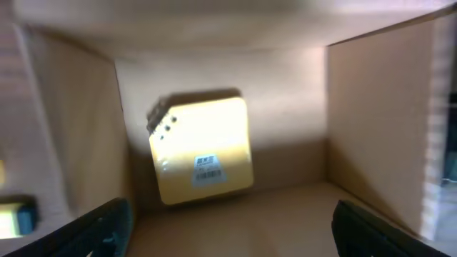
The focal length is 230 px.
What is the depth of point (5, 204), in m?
0.17
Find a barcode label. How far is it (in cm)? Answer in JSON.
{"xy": [208, 171], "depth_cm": 19.6}
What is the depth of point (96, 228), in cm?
7.2
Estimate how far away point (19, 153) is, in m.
0.18
